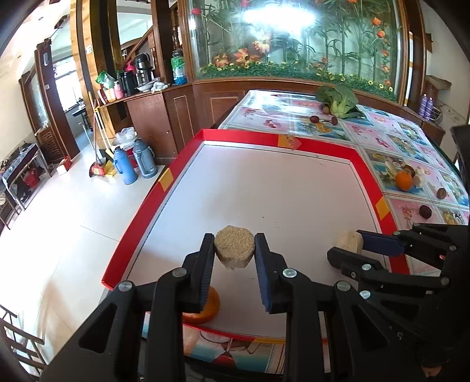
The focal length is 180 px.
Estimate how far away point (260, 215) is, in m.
0.184
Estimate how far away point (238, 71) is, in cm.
114.4
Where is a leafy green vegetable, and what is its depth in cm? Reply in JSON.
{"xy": [341, 98], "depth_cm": 39.3}
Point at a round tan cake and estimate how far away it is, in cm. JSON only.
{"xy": [234, 243], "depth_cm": 11.1}
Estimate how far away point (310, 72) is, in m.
1.045
